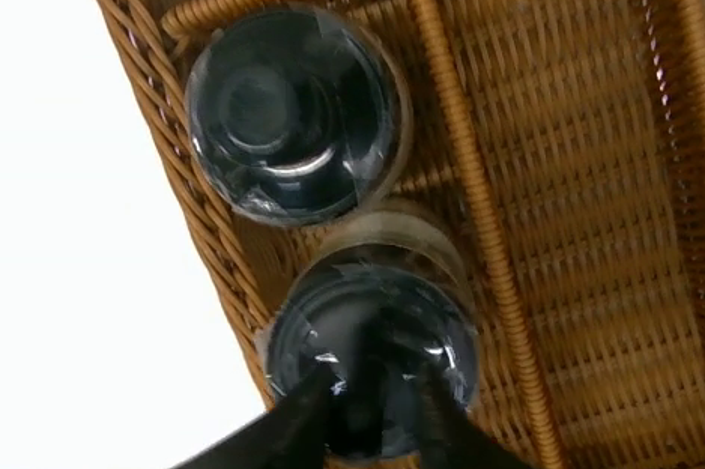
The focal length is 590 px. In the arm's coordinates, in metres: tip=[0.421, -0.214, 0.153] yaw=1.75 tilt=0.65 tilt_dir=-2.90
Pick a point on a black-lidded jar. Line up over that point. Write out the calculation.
Black-lidded jar: pixel (299, 104)
Spot straight below the gripper: (371, 370)
Error right in the picture ≈ -0.017 m
Error up in the picture ≈ 0.064 m
Picture right, in the arm's axes = (cos(yaw), sin(yaw)) = (cos(1.75), sin(1.75)) = (-0.178, 0.984)
Picture up, in the arm's axes = (-sin(yaw), cos(yaw)) = (-0.984, -0.178)
Move = error right × picture right + error up × picture up = -0.017 × (-0.178, 0.984) + 0.064 × (-0.984, -0.178) = (-0.060, -0.028) m
Target = tip + move = (0.421, -0.214) + (-0.060, -0.028) = (0.361, -0.242) m
Length of the move = √((-0.060)² + (-0.028)²) = 0.066 m
Lined up before the move (within 0.02 m)? 0.066 ≥ 0.02, so no
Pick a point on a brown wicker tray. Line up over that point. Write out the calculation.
Brown wicker tray: pixel (651, 182)
Spot straight below the gripper: (371, 370)
Error right in the picture ≈ 0.111 m
Error up in the picture ≈ 0.044 m
Picture right, in the arm's axes = (cos(yaw), sin(yaw)) = (cos(1.75), sin(1.75)) = (-0.178, 0.984)
Picture up, in the arm's axes = (-sin(yaw), cos(yaw)) = (-0.984, -0.178)
Move = error right × picture right + error up × picture up = 0.111 × (-0.178, 0.984) + 0.044 × (-0.984, -0.178) = (-0.063, 0.101) m
Target = tip + move = (0.421, -0.214) + (-0.063, 0.101) = (0.358, -0.113) m
Length of the move = √((-0.063)² + 0.101²) = 0.119 m
Lined up before the move (within 0.02 m)? 0.119 ≥ 0.02, so no
